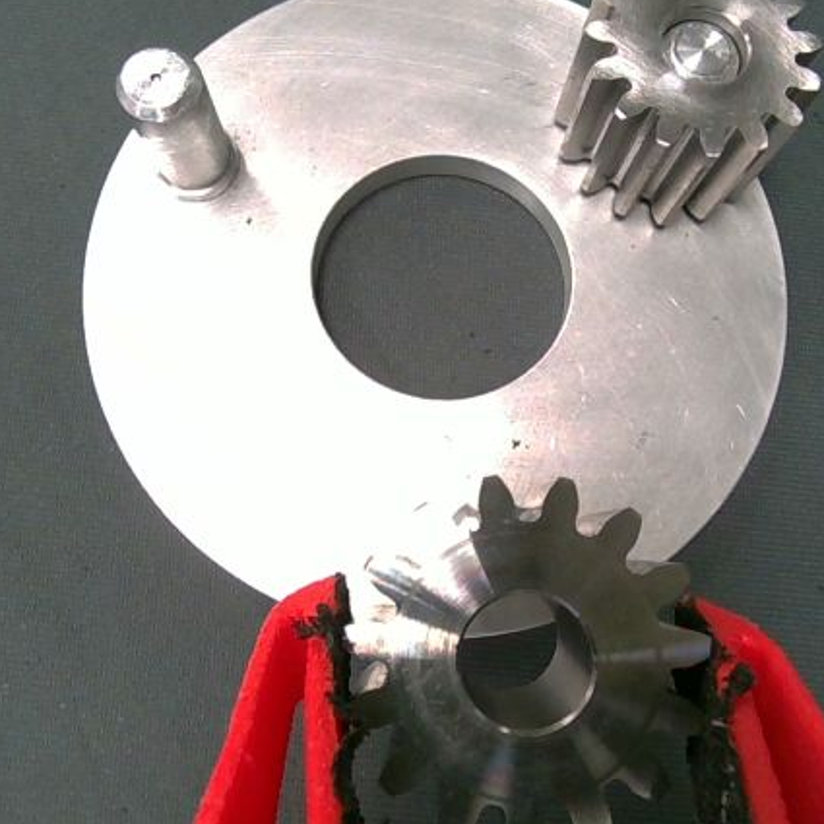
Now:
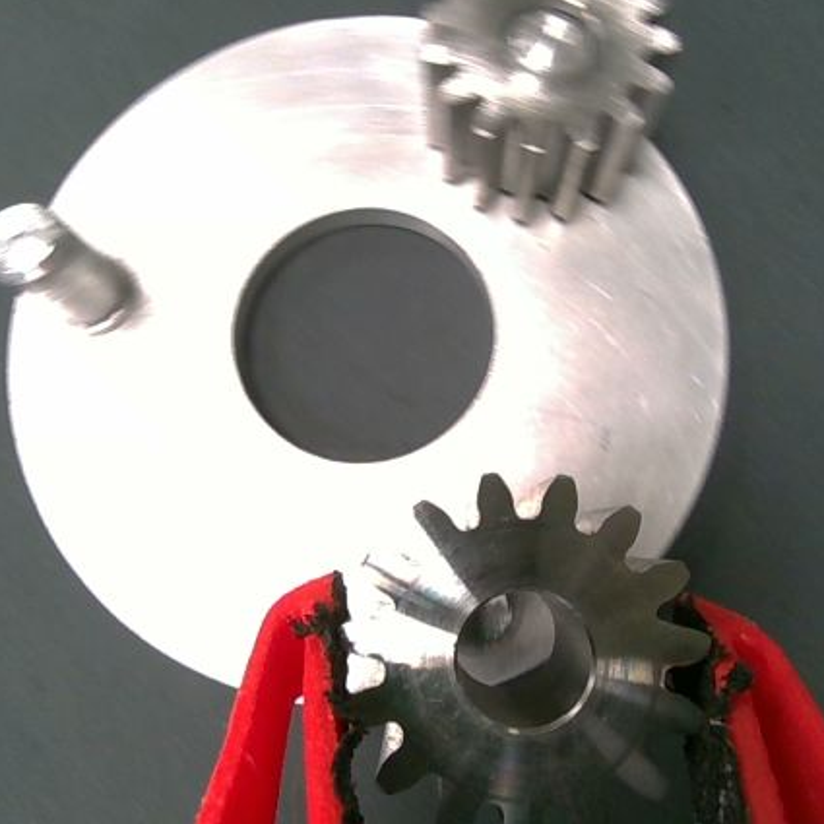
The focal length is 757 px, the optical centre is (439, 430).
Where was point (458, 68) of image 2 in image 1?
[615, 50]
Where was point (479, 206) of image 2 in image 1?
[585, 191]
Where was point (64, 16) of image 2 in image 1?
out of view
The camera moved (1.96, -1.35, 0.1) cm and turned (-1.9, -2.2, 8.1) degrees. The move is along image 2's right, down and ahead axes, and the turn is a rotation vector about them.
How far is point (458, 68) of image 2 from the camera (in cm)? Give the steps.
Match in image 1: (615, 50)
Lens distortion: small
Corrected for the turn = (615, 50) rotated by (1.9, 2.2, -8.1) degrees = (590, -9)
Parallax in x = 590 - 458 = 132 px
Pixels from centre = 590 - 439 = 151 px
Depth = (focal length * move right - pixels from centre * move ahead) / parallax = (757 * 1.96 - 151 * 0.1) / 132 = (1483.72 - 15.1) / 132 = 1468.62 / 132 = 11.1 cm
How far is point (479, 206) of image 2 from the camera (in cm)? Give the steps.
Match in image 1: (585, 191)
Lens distortion: small
Corrected for the turn = (585, 191) rotated by (1.9, 2.2, -8.1) degrees = (579, 141)
Parallax in x = 579 - 479 = 100 px
Pixels from centre = 579 - 439 = 140 px
Depth = (focal length * move right - pixels from centre * move ahead) / parallax = (757 * 1.96 - 140 * 0.1) / 100 = (1483.72 - 14) / 100 = 1469.72 / 100 = 14.7 cm
